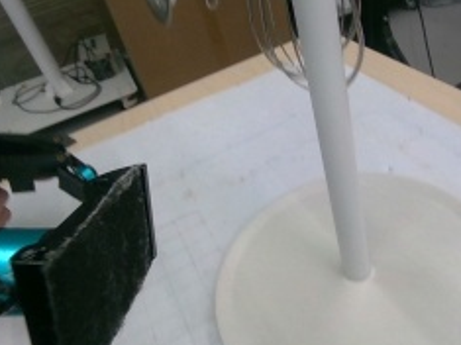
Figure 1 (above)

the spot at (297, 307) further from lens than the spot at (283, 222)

no

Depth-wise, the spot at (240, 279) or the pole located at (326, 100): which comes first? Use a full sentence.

Between the pole located at (326, 100) and the spot at (240, 279), the nearer to the camera turns out to be the pole located at (326, 100).

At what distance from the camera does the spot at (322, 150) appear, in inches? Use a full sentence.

From where the picture was taken, the spot at (322, 150) is about 9.0 inches away.

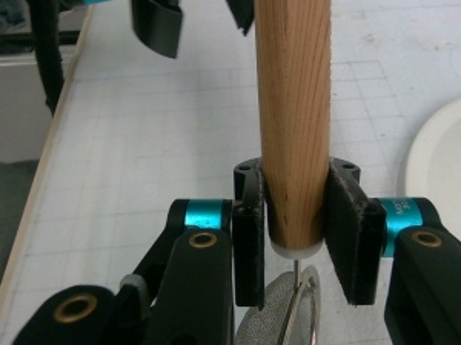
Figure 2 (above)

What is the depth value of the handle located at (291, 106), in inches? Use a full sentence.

Seen from the camera, the handle located at (291, 106) lies at a depth of 3.2 inches.

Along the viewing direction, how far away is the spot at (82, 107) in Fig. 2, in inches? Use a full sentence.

The spot at (82, 107) in Fig. 2 sits 9.9 inches from the camera.

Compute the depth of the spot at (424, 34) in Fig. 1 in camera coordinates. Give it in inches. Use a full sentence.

Along the camera's viewing axis, the spot at (424, 34) in Fig. 1 is 77.8 inches out.

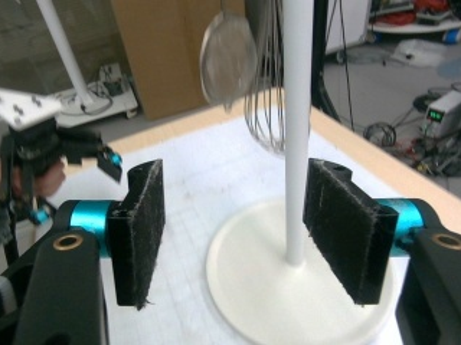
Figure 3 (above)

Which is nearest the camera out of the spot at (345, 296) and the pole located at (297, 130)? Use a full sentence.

Of the spot at (345, 296) and the pole located at (297, 130), the one in front from the camera's view is the pole located at (297, 130).

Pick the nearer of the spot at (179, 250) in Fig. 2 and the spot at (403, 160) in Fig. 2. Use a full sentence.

Looking at the spot at (179, 250) in Fig. 2 and the spot at (403, 160) in Fig. 2, the camera sits closer to the spot at (179, 250) in Fig. 2.

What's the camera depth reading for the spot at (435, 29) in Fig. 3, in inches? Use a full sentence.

Relative to the camera, the spot at (435, 29) in Fig. 3 sits at a depth of 91.5 inches.

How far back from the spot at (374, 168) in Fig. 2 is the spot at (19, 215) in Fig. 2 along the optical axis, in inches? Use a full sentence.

The front-to-back separation from the spot at (374, 168) in Fig. 2 back to the spot at (19, 215) in Fig. 2 is 3.7 inches.

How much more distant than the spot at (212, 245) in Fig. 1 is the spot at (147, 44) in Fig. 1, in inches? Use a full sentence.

Behind the spot at (212, 245) in Fig. 1, at a greater camera distance, sits the spot at (147, 44) in Fig. 1, by 57.2 inches.

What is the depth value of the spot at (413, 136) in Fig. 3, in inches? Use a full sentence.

The spot at (413, 136) in Fig. 3 is at a depth of 64.4 inches.

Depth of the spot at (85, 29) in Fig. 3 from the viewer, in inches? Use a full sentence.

The z-distance from the camera to the spot at (85, 29) in Fig. 3 is 84.7 inches.

